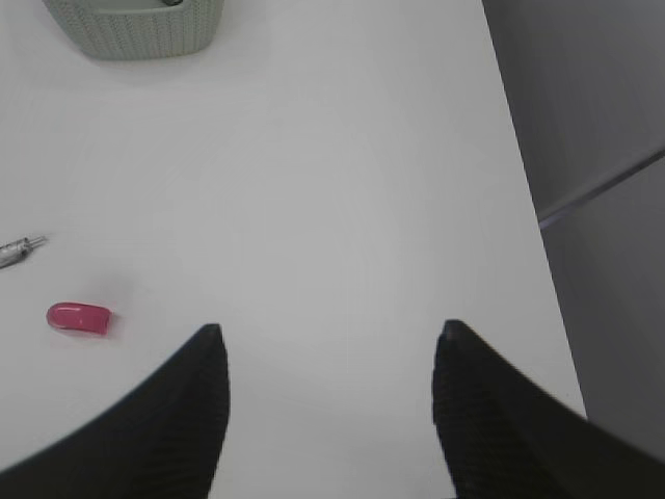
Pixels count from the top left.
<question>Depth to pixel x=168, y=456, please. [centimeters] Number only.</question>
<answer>7.8</answer>
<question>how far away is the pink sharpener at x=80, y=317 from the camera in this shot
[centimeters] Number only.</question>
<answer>35.7</answer>
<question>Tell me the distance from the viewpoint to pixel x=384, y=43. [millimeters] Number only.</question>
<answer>530</answer>
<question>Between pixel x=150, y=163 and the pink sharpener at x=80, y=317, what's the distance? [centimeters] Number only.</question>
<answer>14.5</answer>
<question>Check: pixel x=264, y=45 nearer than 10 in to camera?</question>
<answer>No.</answer>
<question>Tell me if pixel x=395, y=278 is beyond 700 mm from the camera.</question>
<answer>No.</answer>
